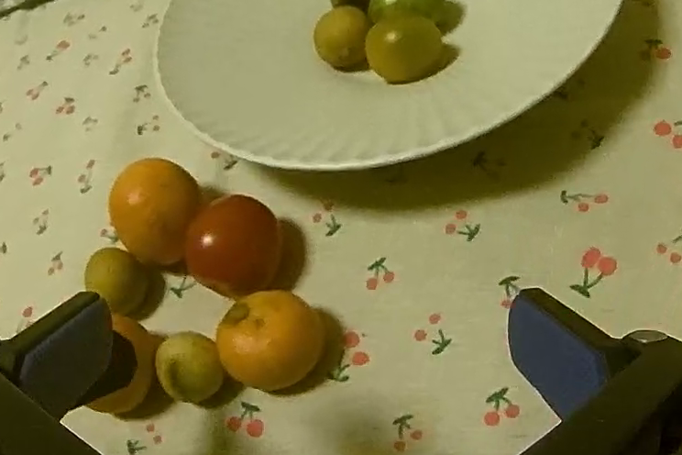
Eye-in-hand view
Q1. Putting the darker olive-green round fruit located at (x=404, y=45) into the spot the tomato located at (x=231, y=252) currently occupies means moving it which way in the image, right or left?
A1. left

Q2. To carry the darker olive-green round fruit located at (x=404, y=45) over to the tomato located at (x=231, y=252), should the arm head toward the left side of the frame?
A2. yes

